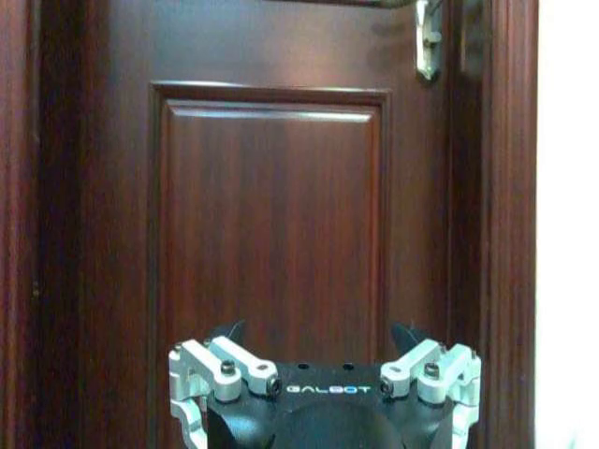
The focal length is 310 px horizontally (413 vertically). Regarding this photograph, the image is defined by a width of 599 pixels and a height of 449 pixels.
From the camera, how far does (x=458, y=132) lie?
569 mm

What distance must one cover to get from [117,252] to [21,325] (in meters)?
0.15

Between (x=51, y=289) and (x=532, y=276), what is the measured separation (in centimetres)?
76.6

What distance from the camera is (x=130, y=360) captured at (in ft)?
1.87

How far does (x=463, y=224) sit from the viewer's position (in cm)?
54.5

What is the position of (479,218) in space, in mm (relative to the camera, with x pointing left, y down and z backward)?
(-291, -11, -503)

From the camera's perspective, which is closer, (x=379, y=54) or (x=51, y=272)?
(x=51, y=272)

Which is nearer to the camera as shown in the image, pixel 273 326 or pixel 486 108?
pixel 486 108

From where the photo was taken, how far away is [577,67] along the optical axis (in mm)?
506

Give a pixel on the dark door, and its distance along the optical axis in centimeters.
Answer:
[271, 214], 58.5 centimeters

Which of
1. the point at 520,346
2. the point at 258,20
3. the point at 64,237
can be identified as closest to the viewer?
the point at 520,346

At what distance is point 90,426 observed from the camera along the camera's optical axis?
56.2 cm

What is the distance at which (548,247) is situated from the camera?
0.50m

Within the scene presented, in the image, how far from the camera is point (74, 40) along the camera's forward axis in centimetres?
53.2

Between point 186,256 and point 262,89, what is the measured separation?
0.914 feet

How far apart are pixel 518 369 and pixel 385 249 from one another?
25.3 centimetres

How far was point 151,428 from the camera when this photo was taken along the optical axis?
575mm

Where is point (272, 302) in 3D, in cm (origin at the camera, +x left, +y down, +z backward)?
(5.9, 10.8, -58.6)
